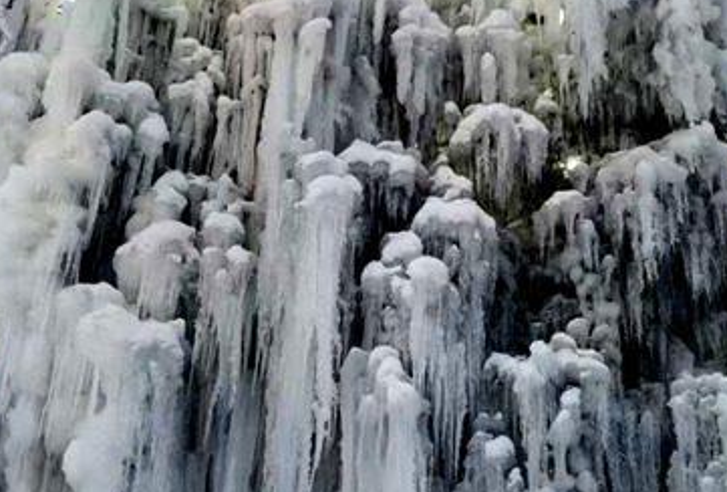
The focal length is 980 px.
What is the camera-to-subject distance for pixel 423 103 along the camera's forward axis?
5185 millimetres

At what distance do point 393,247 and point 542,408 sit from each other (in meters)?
0.96

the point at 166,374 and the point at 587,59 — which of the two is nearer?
the point at 166,374

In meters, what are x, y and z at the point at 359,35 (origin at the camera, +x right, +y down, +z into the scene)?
(-0.02, -1.15, 5.30)

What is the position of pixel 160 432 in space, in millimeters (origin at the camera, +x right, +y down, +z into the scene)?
(-839, 766, 4099)

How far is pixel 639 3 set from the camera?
4.92 m

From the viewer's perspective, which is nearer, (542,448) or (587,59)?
(542,448)

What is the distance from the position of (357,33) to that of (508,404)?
7.23ft

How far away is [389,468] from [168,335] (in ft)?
3.55

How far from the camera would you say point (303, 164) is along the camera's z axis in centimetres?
461

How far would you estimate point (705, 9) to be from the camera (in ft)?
15.8

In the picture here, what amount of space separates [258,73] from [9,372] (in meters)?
1.92

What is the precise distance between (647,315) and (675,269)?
277 millimetres

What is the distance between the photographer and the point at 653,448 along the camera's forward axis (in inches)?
166

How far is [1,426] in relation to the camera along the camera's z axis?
4276 mm

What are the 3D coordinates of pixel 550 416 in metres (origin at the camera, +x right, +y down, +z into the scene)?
(0.79, 0.72, 4.18)

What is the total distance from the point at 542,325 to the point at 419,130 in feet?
4.15

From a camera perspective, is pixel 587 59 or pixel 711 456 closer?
pixel 711 456

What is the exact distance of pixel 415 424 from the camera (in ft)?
13.1

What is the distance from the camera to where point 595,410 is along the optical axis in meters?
4.20

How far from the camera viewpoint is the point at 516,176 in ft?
16.2
